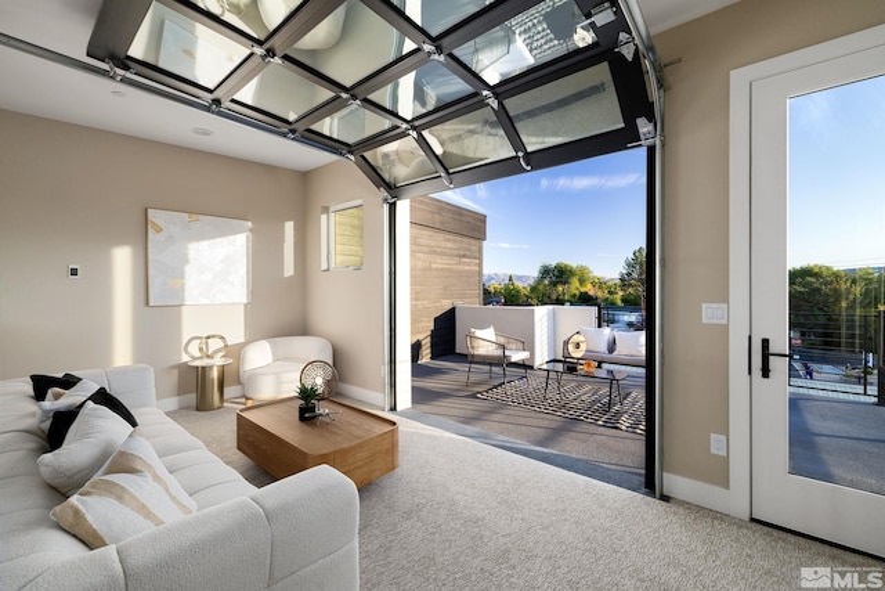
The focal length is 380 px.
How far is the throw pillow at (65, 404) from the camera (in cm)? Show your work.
Endpoints: (39, 428), (94, 382)
True size ~ 33.5 cm
Apparent size = sqrt((94 - 39)**2 + (428 - 382)**2) = 72 px
Depth = focal length * true size / apparent size = 380 * 33.5 / 72 = 176.8 cm
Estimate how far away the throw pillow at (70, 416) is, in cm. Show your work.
Endpoints: (46, 441), (134, 416)
True size ~ 36.5 cm
Apparent size = sqrt((134 - 46)**2 + (441 - 416)**2) = 91 px
Depth = focal length * true size / apparent size = 380 * 36.5 / 91 = 152.4 cm
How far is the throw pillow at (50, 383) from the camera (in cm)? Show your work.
Endpoints: (30, 381), (82, 379)
True size ~ 29.6 cm
Apparent size = sqrt((82 - 30)**2 + (381 - 379)**2) = 52 px
Depth = focal length * true size / apparent size = 380 * 29.6 / 52 = 216.3 cm
